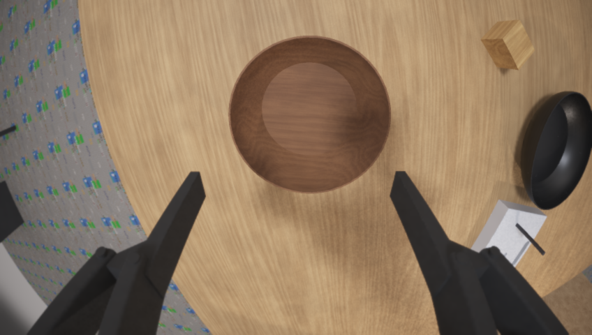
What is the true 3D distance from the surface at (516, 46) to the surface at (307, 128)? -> 204 millimeters
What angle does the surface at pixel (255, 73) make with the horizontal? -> 64 degrees
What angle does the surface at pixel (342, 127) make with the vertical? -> 90 degrees
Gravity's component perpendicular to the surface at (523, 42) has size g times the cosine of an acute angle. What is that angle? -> 0 degrees
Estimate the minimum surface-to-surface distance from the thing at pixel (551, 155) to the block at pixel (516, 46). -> 58 millimeters
